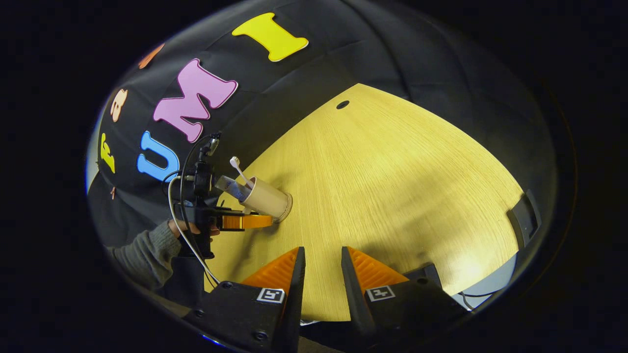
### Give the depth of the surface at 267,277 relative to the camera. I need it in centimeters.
9.0 centimeters

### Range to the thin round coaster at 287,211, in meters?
0.344 meters

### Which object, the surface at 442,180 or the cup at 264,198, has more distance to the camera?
the cup at 264,198

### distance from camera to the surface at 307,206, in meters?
0.315 meters

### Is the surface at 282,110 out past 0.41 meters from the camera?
yes

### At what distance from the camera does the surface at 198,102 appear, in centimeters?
42.8 centimeters

